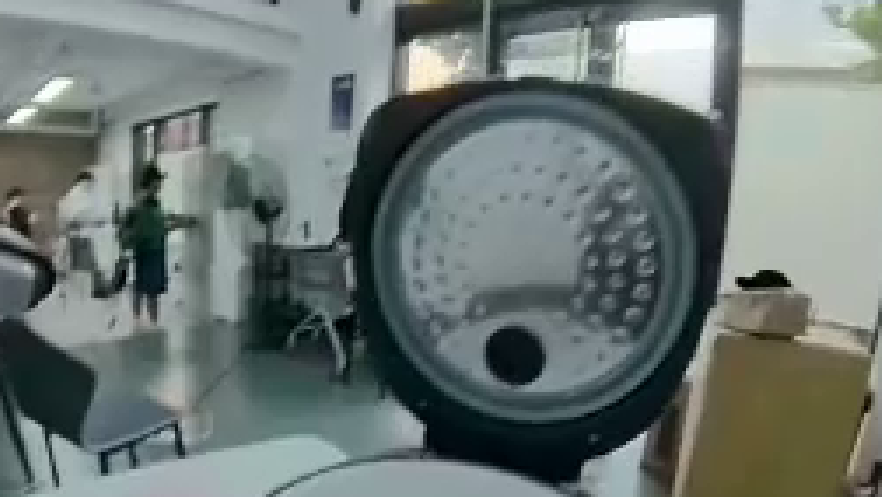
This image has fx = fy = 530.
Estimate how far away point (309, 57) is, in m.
4.35
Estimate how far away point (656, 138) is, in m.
0.32
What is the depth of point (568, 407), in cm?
38.3
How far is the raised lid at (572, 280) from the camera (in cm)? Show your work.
Physical span ≈ 27.7 cm
Edge pixels: (342, 223), (709, 315)
Span in the image = √((709 − 342)² + (315 − 223)²) = 378 px
Depth = focal length × physical span ÷ span in the image = 530 × 27.7 ÷ 378 = 38.8 cm
